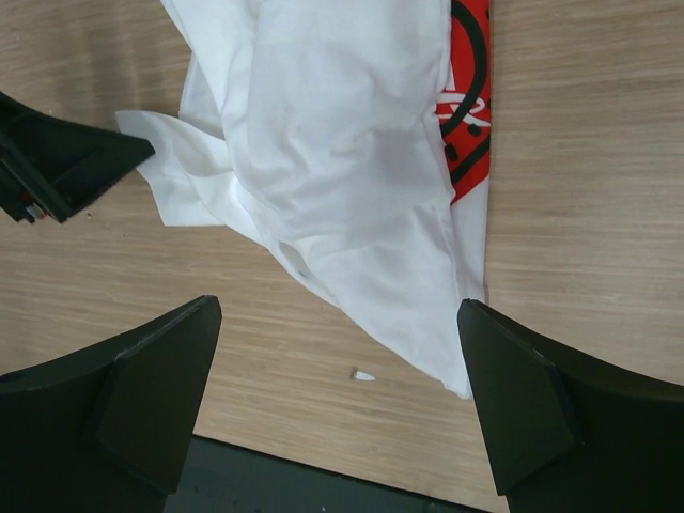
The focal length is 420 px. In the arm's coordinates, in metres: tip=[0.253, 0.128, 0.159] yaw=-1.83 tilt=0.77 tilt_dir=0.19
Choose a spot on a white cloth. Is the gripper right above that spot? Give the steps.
White cloth: pixel (302, 143)
Where the gripper would land: (417, 249)
Offset right in the image ≈ -0.069 m
Offset up in the image ≈ 0.065 m
Image right, in the arm's axes = (cos(yaw), sin(yaw)) = (cos(-1.83), sin(-1.83)) = (-0.256, -0.967)
Image up, in the arm's axes = (-sin(yaw), cos(yaw)) = (0.967, -0.256)
Move = offset right × image right + offset up × image up = -0.069 × (-0.256, -0.967) + 0.065 × (0.967, -0.256) = (0.081, 0.050) m
New position = tip + move = (0.253, 0.128) + (0.081, 0.050) = (0.334, 0.178) m
Distance to move = √(0.081² + 0.050²) = 0.095 m
Lined up (within 0.02 m)? 0.095 ≥ 0.02, so no
